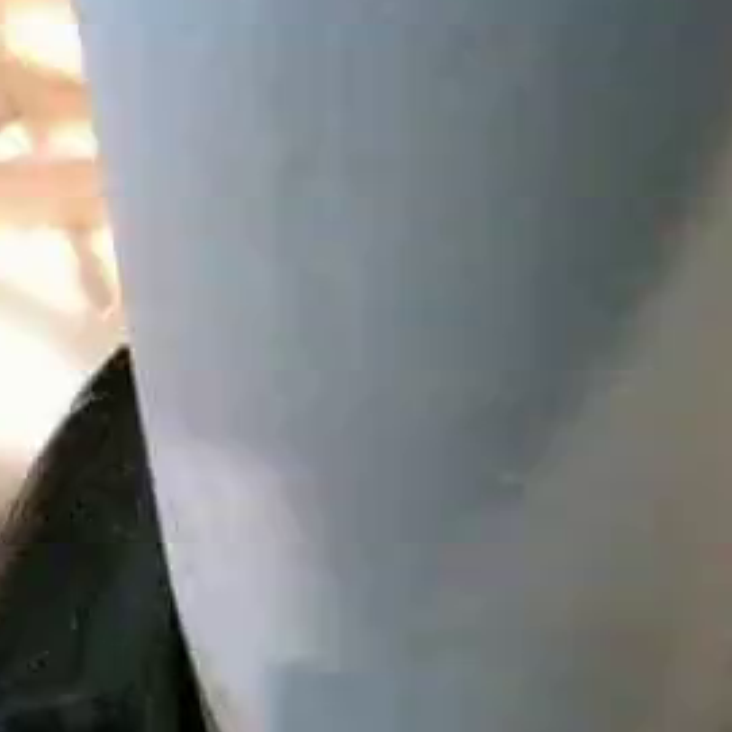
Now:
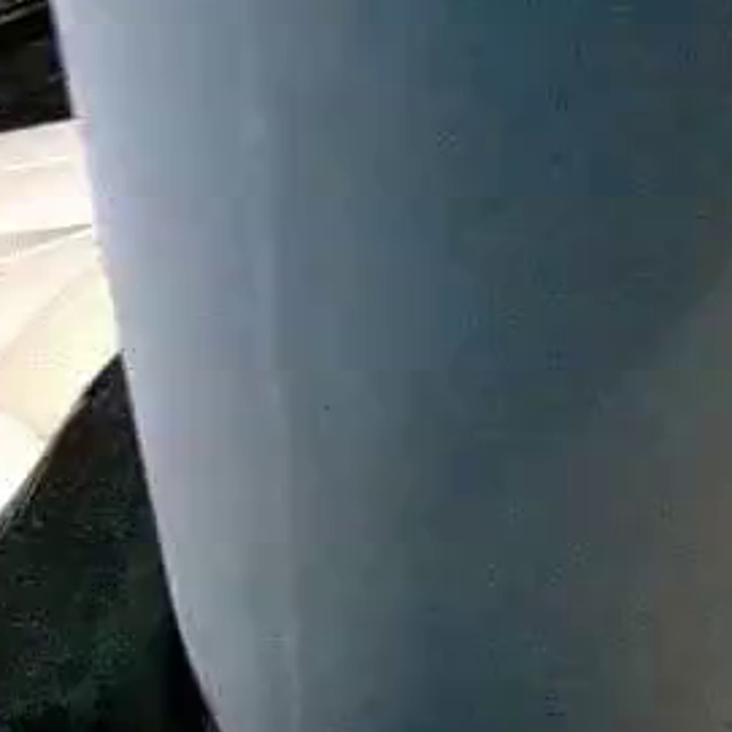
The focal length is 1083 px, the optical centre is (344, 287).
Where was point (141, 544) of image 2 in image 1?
on the gripper
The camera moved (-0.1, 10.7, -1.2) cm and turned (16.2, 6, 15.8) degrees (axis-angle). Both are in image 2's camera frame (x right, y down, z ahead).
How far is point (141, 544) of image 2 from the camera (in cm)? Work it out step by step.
Same point in image 1: it moves with the camera, so can't triangulate
Estimated depth ≈ 7.5 cm
